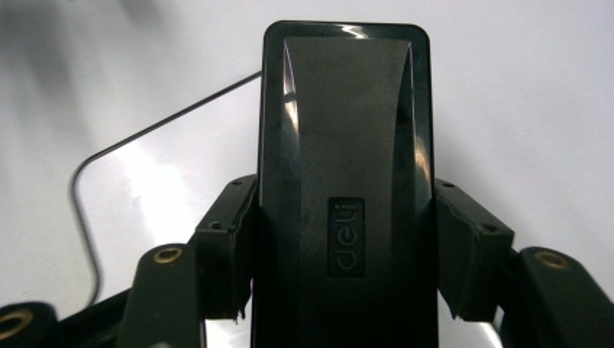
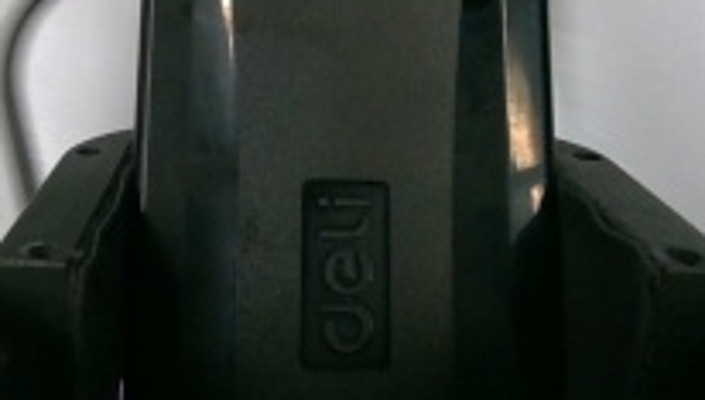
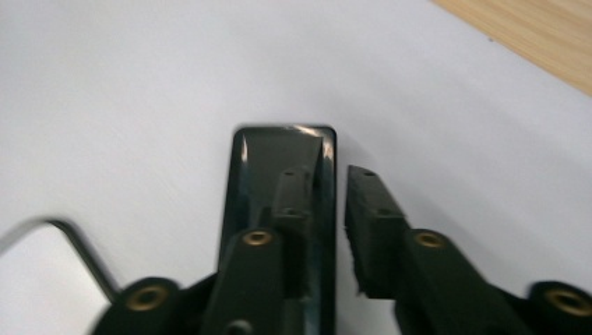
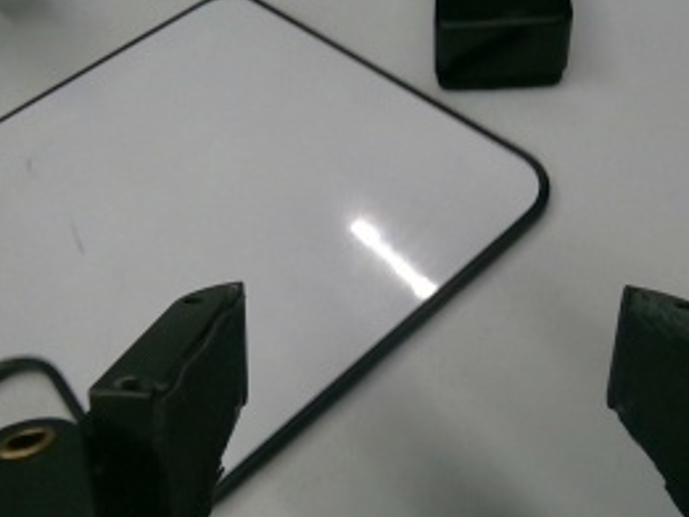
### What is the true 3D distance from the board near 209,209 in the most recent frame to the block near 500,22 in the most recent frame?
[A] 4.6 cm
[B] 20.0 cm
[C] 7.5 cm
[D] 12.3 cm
[D]

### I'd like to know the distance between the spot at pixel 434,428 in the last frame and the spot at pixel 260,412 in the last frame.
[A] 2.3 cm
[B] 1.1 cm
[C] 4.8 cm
[C]

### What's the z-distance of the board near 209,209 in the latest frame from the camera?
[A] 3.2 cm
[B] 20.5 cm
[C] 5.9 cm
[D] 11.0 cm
[B]

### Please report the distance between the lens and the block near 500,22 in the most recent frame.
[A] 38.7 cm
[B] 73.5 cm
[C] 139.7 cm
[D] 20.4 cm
[D]

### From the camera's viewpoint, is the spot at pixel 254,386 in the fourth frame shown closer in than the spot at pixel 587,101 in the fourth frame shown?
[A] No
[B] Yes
[B]

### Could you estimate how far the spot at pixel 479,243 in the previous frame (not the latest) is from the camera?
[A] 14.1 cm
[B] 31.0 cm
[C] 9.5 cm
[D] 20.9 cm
[A]

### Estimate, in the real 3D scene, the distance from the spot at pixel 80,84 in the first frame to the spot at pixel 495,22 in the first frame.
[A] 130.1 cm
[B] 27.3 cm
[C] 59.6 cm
[B]

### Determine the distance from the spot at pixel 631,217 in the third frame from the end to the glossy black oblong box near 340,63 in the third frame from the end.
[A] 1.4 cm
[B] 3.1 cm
[B]

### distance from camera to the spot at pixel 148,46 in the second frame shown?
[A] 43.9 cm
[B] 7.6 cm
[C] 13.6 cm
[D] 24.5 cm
[B]

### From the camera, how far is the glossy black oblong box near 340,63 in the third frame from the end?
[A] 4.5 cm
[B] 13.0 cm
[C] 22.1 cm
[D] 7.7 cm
[D]

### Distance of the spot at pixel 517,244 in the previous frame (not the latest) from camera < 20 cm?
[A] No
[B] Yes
[B]

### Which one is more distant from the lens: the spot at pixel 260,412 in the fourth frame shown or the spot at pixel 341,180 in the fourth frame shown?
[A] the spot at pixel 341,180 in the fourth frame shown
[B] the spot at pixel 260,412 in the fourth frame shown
[A]

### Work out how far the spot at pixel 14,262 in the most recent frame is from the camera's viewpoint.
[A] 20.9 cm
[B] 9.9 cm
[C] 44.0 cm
[A]

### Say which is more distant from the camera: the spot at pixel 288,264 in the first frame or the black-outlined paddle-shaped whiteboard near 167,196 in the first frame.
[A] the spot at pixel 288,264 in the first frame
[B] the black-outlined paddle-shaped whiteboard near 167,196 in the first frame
[B]

